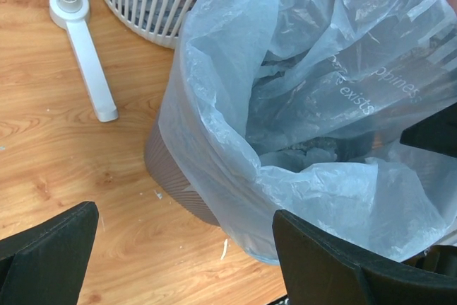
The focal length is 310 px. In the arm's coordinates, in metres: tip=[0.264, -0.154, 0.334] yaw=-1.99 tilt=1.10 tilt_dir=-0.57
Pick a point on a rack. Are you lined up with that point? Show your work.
Rack: pixel (88, 67)
Where the gripper would land if lowered straight down: (124, 226)
Error right in the image ≈ -0.069 m
Error up in the image ≈ 0.232 m
Image right, in the arm's axes = (cos(yaw), sin(yaw)) = (cos(-1.99), sin(-1.99)) = (-0.407, -0.913)
Image up, in the arm's axes = (-sin(yaw), cos(yaw)) = (0.913, -0.407)
Move = error right × image right + error up × image up = -0.069 × (-0.407, -0.913) + 0.232 × (0.913, -0.407) = (0.240, -0.031) m
New position = tip + move = (0.264, -0.154) + (0.240, -0.031) = (0.504, -0.185) m
Distance to move = √(0.240² + (-0.031)²) = 0.242 m
Lined up (within 0.02 m)? 0.242 ≥ 0.02, so no
